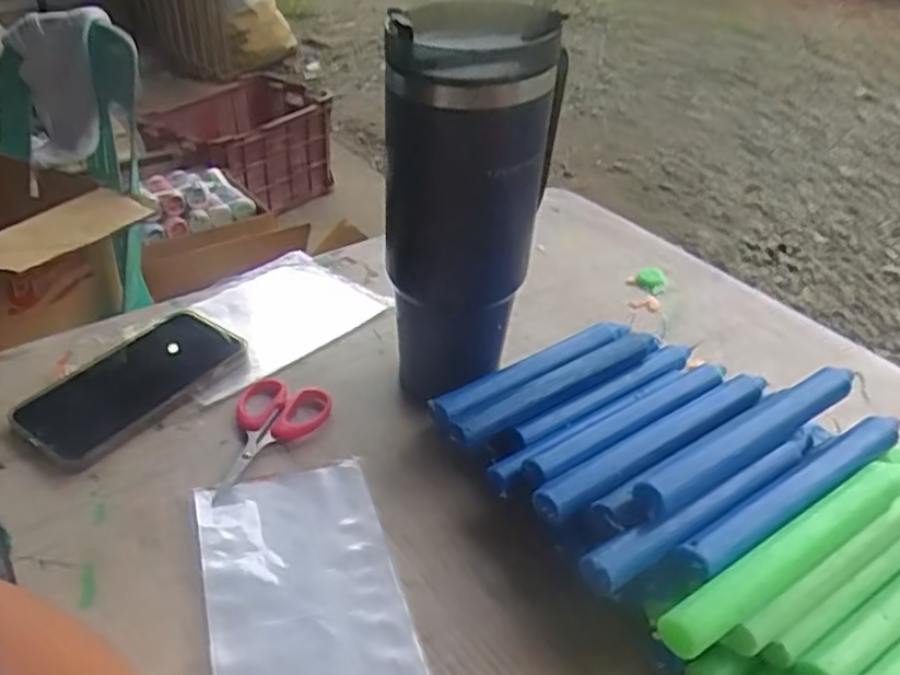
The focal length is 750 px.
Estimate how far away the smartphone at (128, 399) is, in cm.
52.2
